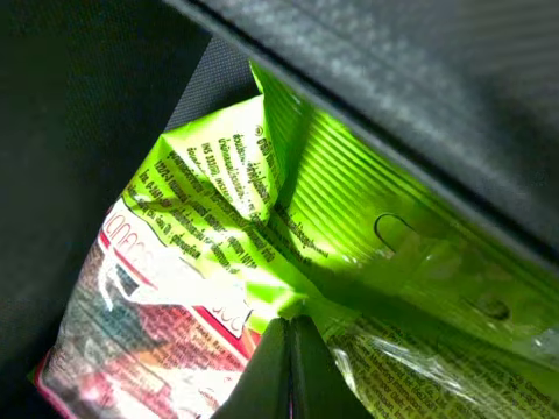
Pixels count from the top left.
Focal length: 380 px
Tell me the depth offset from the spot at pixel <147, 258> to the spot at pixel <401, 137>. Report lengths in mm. About -32 mm.
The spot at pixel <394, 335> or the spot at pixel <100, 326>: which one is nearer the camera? The spot at pixel <394, 335>.
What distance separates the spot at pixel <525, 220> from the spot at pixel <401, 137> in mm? About 27 mm.
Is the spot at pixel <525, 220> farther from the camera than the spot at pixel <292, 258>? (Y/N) N.
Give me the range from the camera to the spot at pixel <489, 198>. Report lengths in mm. About 68 mm.
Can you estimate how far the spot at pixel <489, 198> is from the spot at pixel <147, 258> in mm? About 81 mm.
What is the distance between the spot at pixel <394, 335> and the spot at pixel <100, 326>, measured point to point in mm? About 85 mm.
